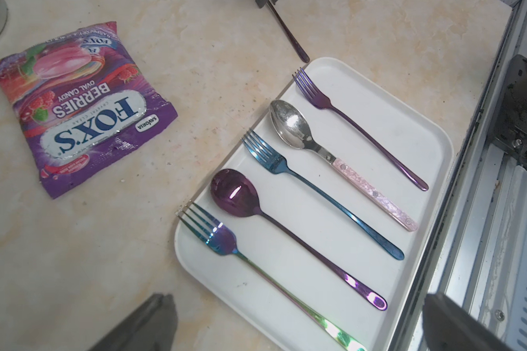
Question for the scene: gripper goes 10 inches ahead in its facing direction — is the purple spoon near (232,190) still beyond it? (Y/N)
N.
Tell me how much farther the gripper must advance to line up with the pink handle near (376,197).
7.0 inches or so.
Is the arm lined up on the silver spoon near (290,124), give or take 0.58 inches? (Y/N)
N.
How far is the purple candy bag near (91,110) laterally from where the fingertips are?
Close to 7.4 inches left.
